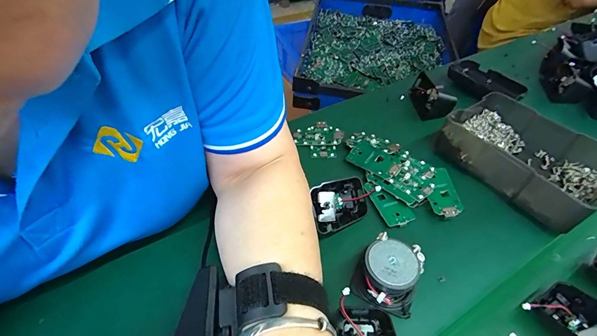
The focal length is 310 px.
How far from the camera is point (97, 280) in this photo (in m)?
0.284

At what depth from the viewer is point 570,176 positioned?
0.355 m

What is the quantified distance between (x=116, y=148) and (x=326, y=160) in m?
0.234

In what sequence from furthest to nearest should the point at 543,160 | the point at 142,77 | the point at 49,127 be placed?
1. the point at 543,160
2. the point at 142,77
3. the point at 49,127

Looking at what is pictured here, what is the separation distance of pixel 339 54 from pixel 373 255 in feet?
2.625

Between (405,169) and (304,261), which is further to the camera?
(405,169)

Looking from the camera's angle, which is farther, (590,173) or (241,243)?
(590,173)

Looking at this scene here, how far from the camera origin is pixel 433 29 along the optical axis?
1.066 metres

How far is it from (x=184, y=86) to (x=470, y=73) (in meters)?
0.468

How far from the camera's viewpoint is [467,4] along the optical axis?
139.8 cm

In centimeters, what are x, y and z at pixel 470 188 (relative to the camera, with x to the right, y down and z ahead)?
(19.9, 2.4, 35.9)

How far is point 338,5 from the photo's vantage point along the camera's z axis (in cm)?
117.6

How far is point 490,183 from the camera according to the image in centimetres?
34.4

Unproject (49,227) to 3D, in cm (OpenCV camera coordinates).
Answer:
(-17.6, 4.2, 22.4)

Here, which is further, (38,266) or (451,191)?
(451,191)

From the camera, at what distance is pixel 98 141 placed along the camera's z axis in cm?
20.4

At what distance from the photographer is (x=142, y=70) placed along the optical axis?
19.0 cm

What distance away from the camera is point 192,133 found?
0.767 feet

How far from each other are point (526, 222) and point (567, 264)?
0.050m

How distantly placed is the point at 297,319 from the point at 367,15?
1.194m

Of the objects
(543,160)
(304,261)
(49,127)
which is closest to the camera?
(49,127)

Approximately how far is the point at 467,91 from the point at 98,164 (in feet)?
1.587

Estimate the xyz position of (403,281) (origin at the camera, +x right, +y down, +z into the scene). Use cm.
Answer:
(8.2, 8.8, 24.3)
